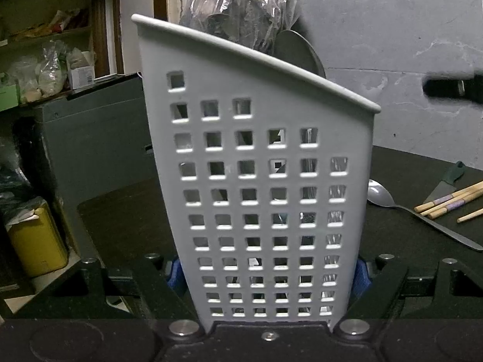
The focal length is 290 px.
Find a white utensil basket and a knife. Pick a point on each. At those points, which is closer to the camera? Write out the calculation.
White utensil basket: pixel (263, 148), depth ≈ 8.5 cm
Knife: pixel (446, 187), depth ≈ 33.3 cm
Depths: 8.5 < 33.3
Closer to the camera: white utensil basket
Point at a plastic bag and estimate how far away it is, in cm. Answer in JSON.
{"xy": [51, 78], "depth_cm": 128.3}
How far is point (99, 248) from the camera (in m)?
0.252
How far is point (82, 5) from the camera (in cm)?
128.2
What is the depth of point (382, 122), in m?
0.503
